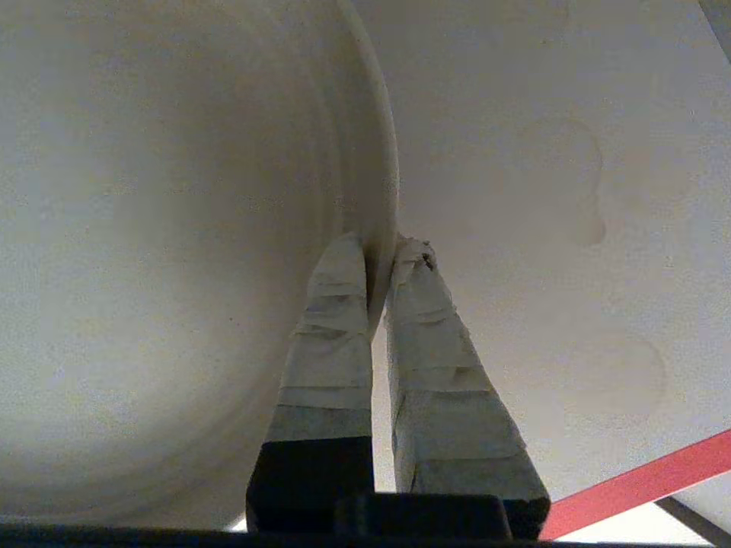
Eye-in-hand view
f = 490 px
**Question:** Check: the plate located at (73, 227) nearer than 9 cm to camera?
**Answer:** no

**Question:** Check: the point at (604, 46) nearer than 22 cm to camera?
**Answer:** yes

**Question:** Check: the point at (164, 246) nearer than 40 cm to camera?
**Answer:** yes

**Question:** Check: the point at (652, 481) nearer than 30 cm to camera?
**Answer:** yes

**Question:** Check: the point at (600, 352) nearer than 20 cm to camera?
**Answer:** yes

**Question:** Check: the point at (679, 231) nearer than 8 cm to camera?
**Answer:** no

**Question:** Is the camera more than 9 cm away from the point at (194, 423)?
**Answer:** yes

**Question:** What's the depth to the point at (39, 373), in centimetres?
**Answer:** 17.3 cm

